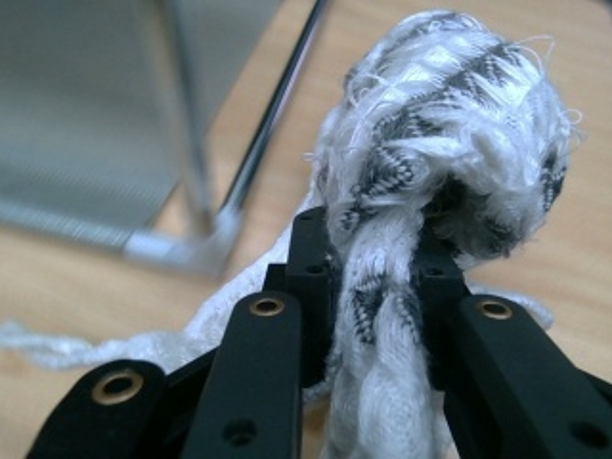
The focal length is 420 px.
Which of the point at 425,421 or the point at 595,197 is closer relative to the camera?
the point at 425,421

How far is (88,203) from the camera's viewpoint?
0.171 m

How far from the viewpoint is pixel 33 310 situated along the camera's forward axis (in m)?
0.142

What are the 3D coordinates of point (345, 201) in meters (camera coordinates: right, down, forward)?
(0.009, -0.006, 0.090)

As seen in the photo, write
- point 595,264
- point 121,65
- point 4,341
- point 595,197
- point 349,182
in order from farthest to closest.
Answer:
point 121,65, point 595,197, point 595,264, point 4,341, point 349,182

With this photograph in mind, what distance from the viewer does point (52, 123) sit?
198 mm

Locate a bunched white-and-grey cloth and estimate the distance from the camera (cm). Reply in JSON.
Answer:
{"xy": [444, 134], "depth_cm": 8.2}

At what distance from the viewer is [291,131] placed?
0.212m

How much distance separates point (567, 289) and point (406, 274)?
12.5cm

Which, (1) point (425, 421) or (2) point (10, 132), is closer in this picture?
(1) point (425, 421)

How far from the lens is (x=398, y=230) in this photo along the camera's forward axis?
8.7 centimetres

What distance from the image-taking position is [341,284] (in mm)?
86

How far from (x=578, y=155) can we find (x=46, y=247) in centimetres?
26.1

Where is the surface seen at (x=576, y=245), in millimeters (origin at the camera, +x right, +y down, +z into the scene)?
(123, 7, 183)

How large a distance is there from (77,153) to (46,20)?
4.83 inches

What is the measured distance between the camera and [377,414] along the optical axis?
0.071 meters

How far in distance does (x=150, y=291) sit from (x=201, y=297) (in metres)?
0.018

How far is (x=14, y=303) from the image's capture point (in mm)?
143
